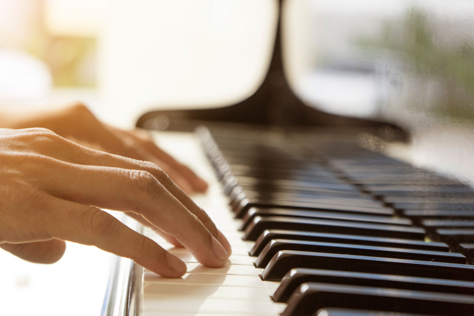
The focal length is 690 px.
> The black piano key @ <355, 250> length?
Best guess, 8.9 centimeters.
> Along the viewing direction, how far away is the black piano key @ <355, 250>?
30.4 centimeters from the camera.
